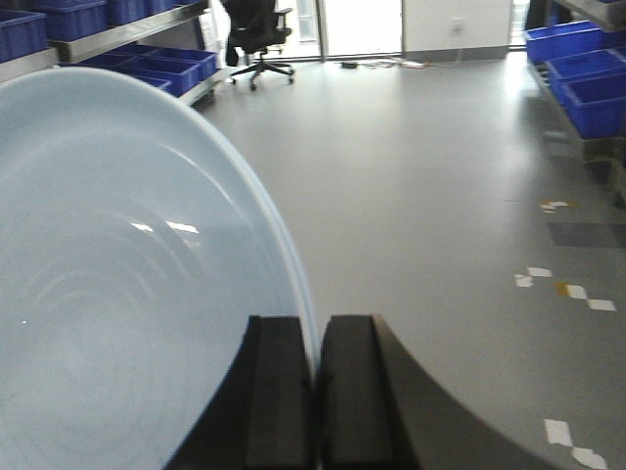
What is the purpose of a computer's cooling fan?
A cooling fan moves air through the computer to carry heat away from its components.
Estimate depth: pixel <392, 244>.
approximately 1.91m
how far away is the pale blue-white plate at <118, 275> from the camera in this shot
approximately 0.18m
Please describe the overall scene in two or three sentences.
A large, pale, rounded object fills the left foreground, next to dark gripper parts at the bottom edge. Behind it lies a smooth grey floor with several small white and tan patches on the right. Blue bins on racks line both sides, and a black office chair stands toward the back.
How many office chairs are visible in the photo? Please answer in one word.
One
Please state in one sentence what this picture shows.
The picture shows a pale blue-white, rounded object resembling a plate or bowl close to the camera beside a dark gripper, with a grey floor and blue bins in the background.
